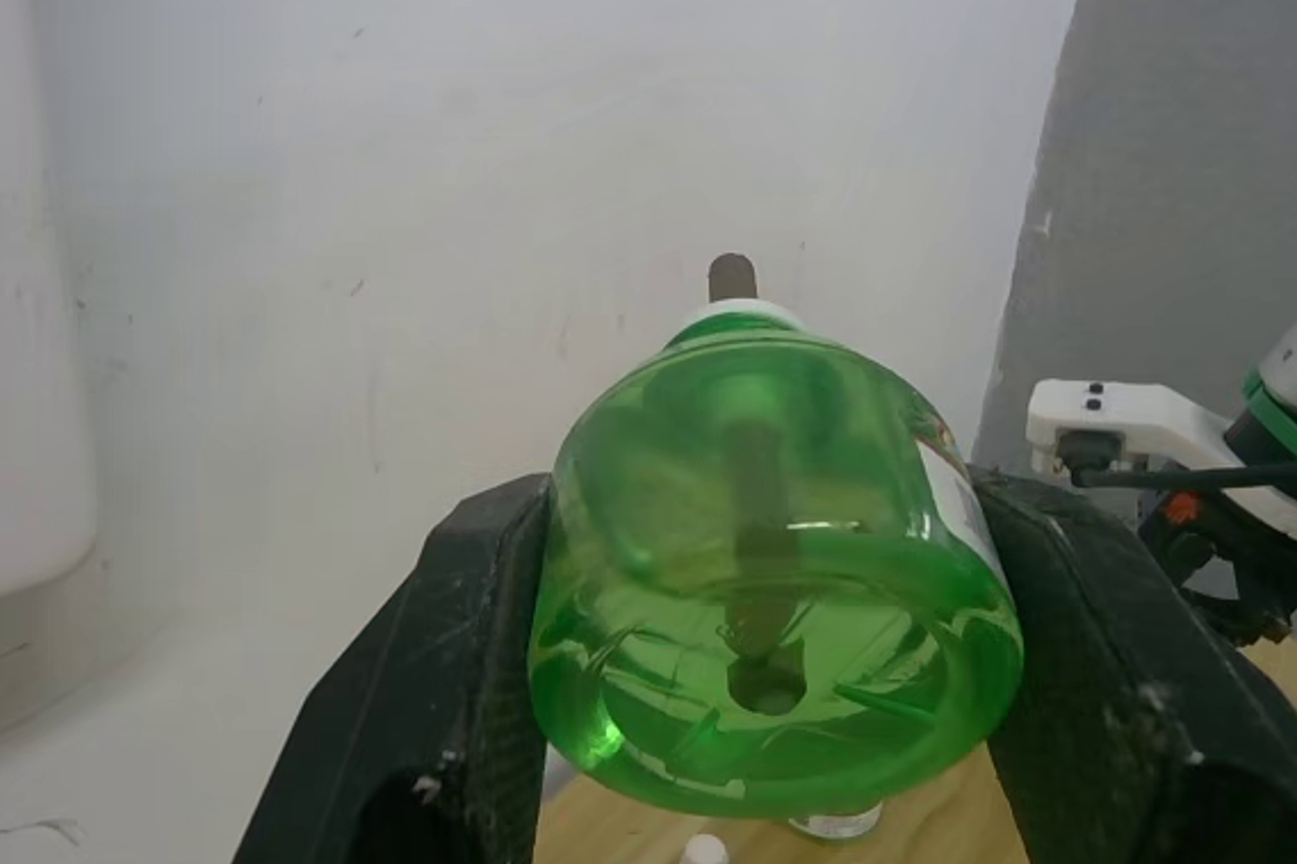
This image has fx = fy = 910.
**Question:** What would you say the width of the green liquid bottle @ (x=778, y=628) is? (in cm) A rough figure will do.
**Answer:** 4 centimetres

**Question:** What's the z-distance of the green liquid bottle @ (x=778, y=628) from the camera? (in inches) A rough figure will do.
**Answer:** 3 inches

